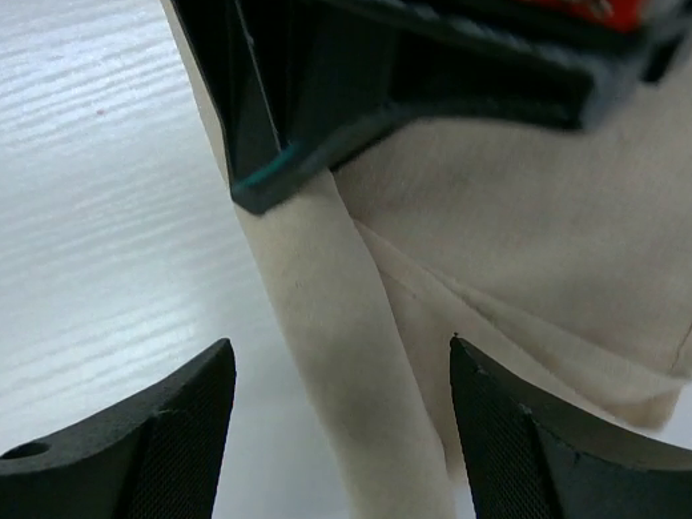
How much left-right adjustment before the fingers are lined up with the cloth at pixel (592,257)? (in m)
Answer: 0.100 metres to the right
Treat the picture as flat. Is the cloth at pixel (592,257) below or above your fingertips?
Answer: Above
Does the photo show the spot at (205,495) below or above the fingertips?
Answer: Below
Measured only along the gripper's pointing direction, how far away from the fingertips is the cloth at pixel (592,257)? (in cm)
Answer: About 5.8 centimetres
